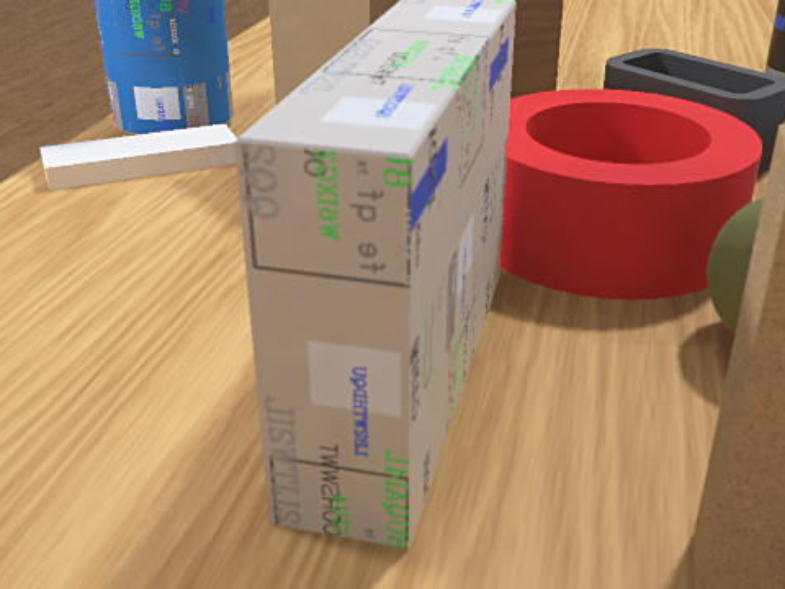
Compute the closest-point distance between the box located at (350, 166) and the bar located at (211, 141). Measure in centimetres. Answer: Around 14 centimetres
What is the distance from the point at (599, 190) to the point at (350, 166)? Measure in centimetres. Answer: Around 17 centimetres
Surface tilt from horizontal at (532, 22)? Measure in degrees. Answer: Around 90 degrees
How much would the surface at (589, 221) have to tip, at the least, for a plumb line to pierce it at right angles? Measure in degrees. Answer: Around 90 degrees
